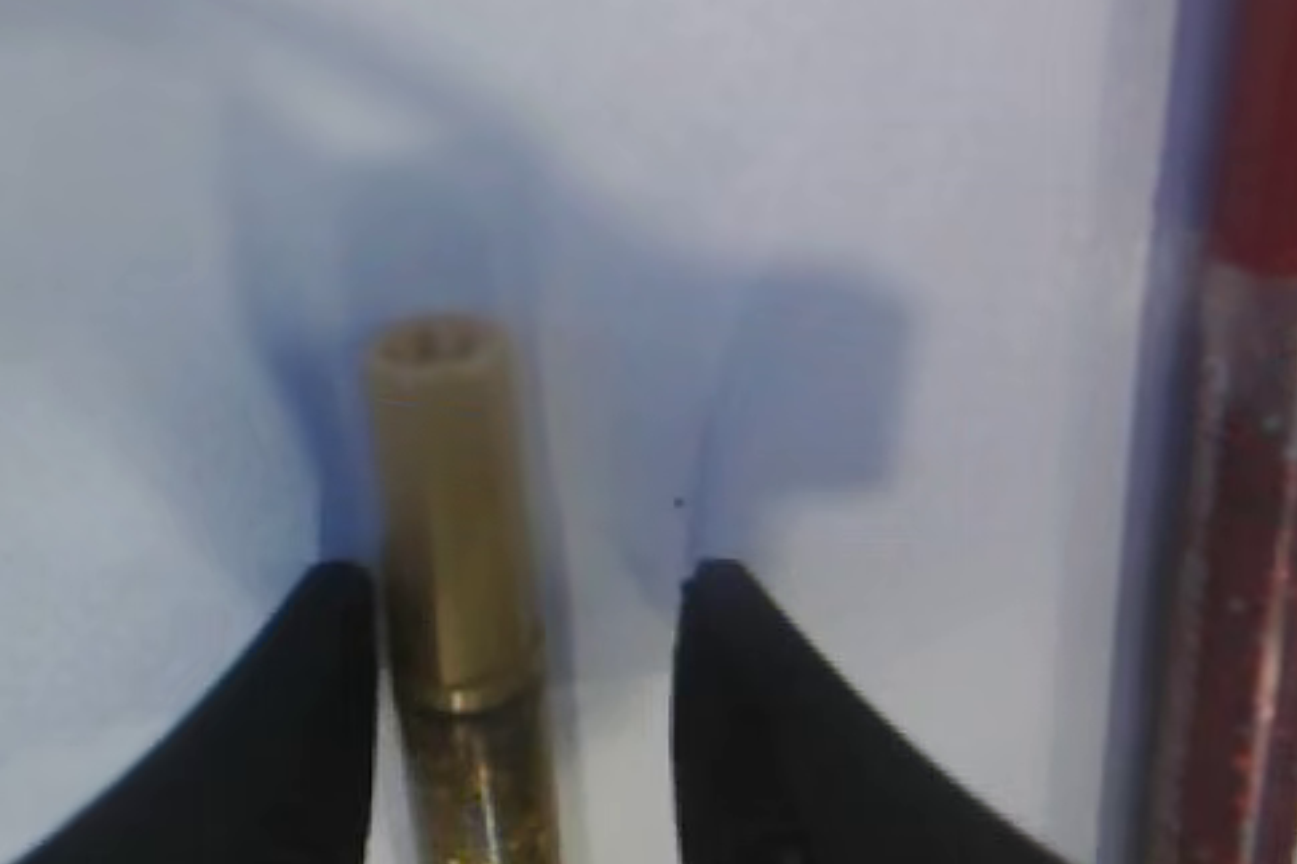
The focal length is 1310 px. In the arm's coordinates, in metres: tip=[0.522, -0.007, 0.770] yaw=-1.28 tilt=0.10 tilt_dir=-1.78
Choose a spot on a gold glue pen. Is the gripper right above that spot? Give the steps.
Gold glue pen: at (455, 621)
Where the gripper would land: (529, 656)
Offset right in the image ≈ -0.006 m
Offset up in the image ≈ 0.007 m
Image right, in the arm's axes = (cos(yaw), sin(yaw)) = (cos(-1.28), sin(-1.28)) = (0.287, -0.958)
Image up, in the arm's axes = (-sin(yaw), cos(yaw)) = (0.958, 0.287)
Move = offset right × image right + offset up × image up = -0.006 × (0.287, -0.958) + 0.007 × (0.958, 0.287) = (0.005, 0.008) m
Goal = tip + move = (0.522, -0.007) + (0.005, 0.008) = (0.527, 0.001) m
Distance to move = √(0.005² + 0.008²) = 0.009 m
Lined up (within 0.02 m)? 0.009 < 0.02, so yes
